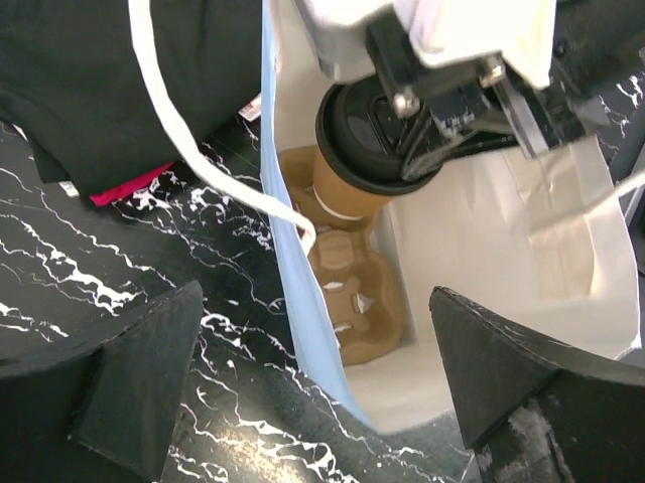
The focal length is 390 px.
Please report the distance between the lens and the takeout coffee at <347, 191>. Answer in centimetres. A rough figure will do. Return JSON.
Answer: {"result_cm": 26}
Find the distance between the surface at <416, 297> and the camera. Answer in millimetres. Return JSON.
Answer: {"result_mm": 358}
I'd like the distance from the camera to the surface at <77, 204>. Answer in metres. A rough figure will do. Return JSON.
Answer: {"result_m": 0.39}
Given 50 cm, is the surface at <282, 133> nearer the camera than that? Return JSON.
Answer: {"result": true}
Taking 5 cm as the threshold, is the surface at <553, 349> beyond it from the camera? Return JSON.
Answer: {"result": true}
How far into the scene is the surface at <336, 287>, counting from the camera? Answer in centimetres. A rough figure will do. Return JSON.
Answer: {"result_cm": 41}
